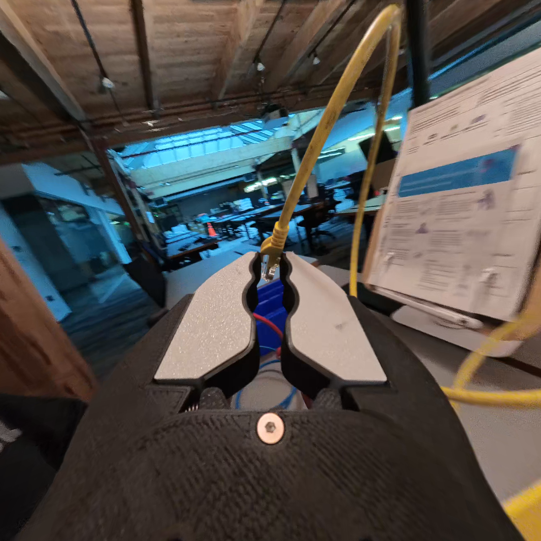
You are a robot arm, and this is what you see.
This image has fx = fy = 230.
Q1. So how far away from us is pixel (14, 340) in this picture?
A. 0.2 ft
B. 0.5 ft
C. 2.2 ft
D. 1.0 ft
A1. C

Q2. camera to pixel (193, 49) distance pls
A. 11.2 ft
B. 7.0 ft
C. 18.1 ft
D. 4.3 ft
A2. A

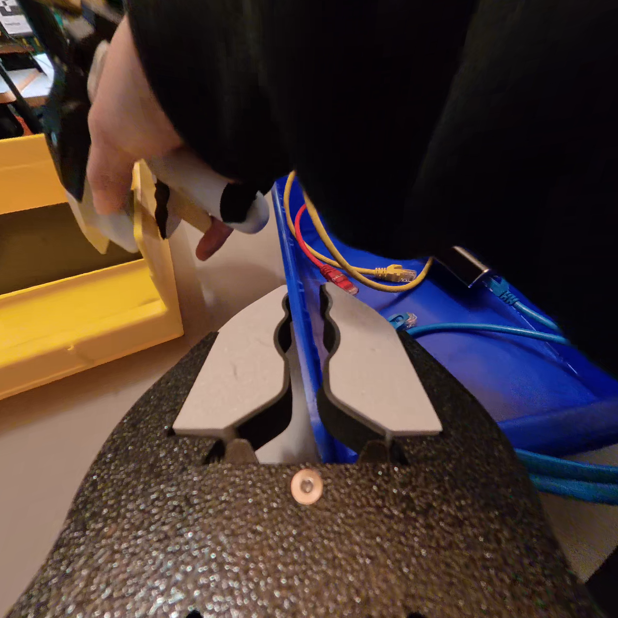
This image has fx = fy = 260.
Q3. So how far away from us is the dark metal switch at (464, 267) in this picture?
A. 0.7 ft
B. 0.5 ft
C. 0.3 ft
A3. A

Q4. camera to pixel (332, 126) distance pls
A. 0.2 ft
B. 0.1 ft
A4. A

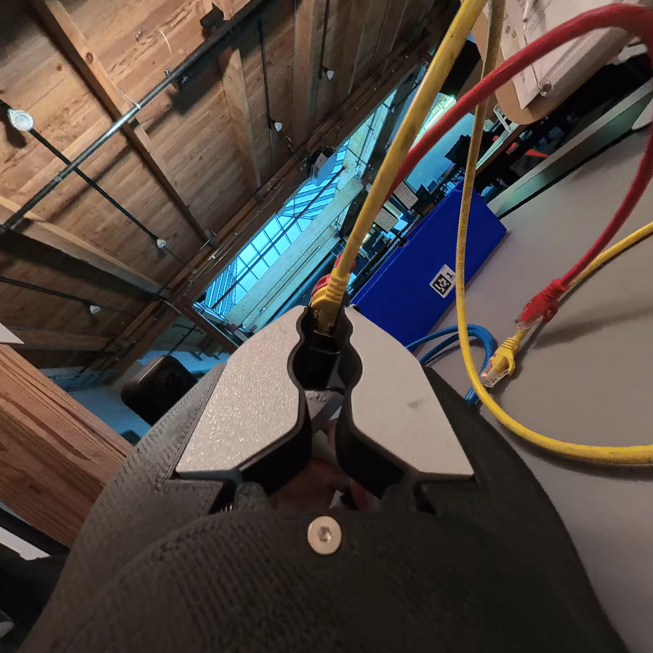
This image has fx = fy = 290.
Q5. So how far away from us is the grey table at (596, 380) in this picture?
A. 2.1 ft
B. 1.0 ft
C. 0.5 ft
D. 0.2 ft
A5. C

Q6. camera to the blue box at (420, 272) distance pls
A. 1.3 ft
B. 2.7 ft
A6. A

